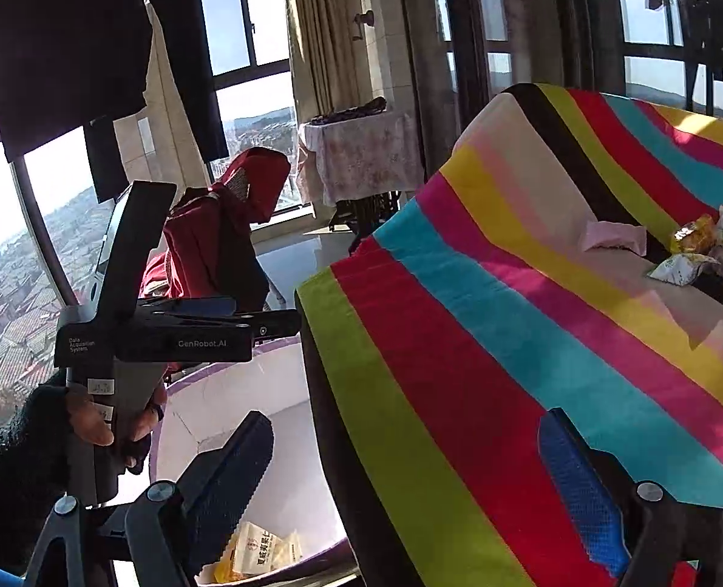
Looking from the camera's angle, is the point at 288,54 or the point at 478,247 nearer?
the point at 478,247

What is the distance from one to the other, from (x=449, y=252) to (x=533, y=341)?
16.3 centimetres

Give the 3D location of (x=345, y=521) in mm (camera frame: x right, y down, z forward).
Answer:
(-12, 121, 173)

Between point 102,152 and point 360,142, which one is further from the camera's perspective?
point 360,142

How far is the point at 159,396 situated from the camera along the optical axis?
0.23 m

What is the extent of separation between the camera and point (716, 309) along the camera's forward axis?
0.23 meters

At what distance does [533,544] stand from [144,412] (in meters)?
0.25

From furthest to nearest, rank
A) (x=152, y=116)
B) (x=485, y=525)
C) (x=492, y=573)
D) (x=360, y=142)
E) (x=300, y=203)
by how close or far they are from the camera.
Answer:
(x=300, y=203), (x=152, y=116), (x=360, y=142), (x=485, y=525), (x=492, y=573)

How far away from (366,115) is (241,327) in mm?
1826

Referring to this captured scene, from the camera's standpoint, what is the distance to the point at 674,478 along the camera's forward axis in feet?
0.42

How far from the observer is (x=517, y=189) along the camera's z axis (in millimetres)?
391

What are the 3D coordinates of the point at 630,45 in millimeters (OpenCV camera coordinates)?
(1808, -1823, 1689)

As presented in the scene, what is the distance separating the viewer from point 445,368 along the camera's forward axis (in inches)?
9.74

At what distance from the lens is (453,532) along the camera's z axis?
0.15 metres

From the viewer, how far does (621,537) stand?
0.05 m

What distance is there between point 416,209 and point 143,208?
0.987 ft

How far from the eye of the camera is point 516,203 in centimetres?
39.6

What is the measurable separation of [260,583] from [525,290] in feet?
1.17

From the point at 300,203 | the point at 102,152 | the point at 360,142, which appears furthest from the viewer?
the point at 300,203

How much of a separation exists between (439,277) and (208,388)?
375 millimetres

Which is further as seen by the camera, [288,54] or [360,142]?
[288,54]

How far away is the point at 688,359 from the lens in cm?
19.2

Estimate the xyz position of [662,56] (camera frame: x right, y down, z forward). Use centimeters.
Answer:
(184.4, -159.7, 143.5)
